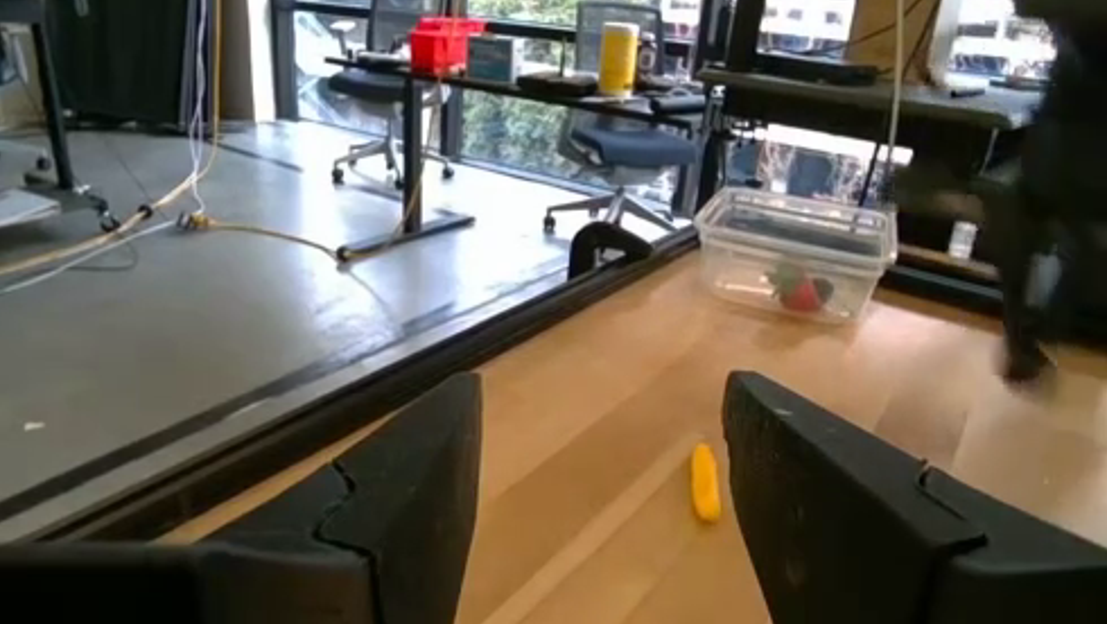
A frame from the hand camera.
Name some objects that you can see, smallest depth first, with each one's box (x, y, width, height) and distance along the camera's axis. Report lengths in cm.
- yellow marker: [691, 443, 30, 79]; 39.3 cm
- clear plastic bin: [696, 188, 201, 135]; 60.4 cm
- red object: [779, 278, 46, 34]; 62.2 cm
- yellow cylindrical container: [599, 23, 40, 74]; 231.7 cm
- red object: [409, 16, 77, 59]; 249.1 cm
- office chair: [544, 0, 152, 233]; 295.4 cm
- black desk: [325, 57, 371, 203]; 334.0 cm

